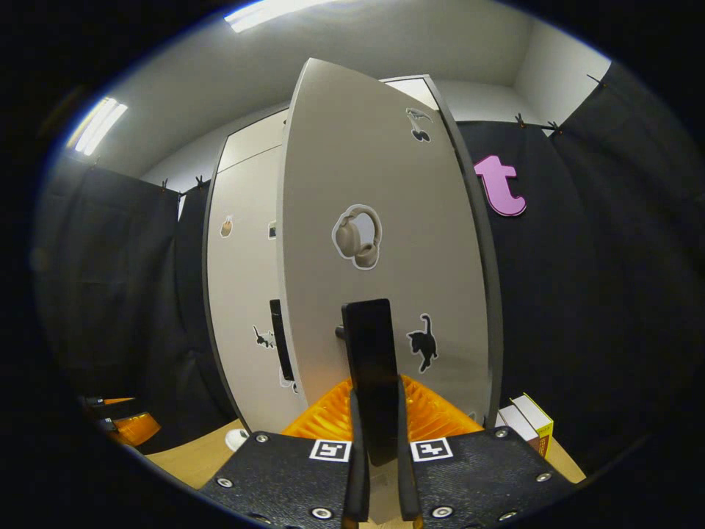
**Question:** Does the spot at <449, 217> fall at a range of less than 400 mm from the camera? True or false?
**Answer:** True

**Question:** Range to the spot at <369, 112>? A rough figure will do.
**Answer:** 228 mm

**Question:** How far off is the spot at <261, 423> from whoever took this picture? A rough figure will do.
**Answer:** 389 mm

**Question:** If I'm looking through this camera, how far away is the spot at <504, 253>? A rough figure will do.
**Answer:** 696 mm

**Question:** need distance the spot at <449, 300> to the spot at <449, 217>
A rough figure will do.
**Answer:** 114 mm

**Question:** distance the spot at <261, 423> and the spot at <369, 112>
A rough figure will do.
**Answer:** 675 mm

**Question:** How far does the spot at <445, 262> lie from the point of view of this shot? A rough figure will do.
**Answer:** 244 mm

